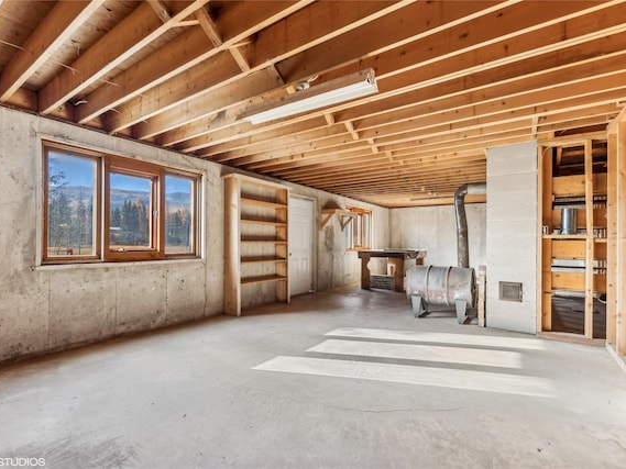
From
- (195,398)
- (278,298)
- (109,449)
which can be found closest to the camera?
(109,449)

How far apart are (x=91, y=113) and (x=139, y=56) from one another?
102 cm

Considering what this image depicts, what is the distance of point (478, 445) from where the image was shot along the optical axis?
1.80 m

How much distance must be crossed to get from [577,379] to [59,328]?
4880 mm

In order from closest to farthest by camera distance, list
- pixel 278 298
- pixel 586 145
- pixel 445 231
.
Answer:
pixel 586 145, pixel 278 298, pixel 445 231

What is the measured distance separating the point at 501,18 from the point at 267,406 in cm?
291

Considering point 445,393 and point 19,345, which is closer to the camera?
point 445,393

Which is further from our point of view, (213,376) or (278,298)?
(278,298)

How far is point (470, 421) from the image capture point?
2.04m

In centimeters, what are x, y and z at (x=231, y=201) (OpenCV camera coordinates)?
(-129, -52, 501)

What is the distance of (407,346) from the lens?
139 inches

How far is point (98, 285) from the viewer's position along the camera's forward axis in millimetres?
3577

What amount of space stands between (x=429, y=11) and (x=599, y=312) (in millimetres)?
5678

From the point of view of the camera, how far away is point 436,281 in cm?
480

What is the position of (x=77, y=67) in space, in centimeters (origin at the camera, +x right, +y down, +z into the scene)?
(-190, -135, 254)

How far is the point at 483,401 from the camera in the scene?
2.30 meters

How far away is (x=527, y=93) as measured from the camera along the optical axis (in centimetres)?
292

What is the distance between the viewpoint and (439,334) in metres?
4.00

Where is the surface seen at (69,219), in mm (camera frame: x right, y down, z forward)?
(-2655, -168, 3436)

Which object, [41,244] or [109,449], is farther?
[41,244]

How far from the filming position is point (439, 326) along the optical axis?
437cm

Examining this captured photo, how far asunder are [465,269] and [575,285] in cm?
125

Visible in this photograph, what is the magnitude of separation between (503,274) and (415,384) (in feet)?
8.05
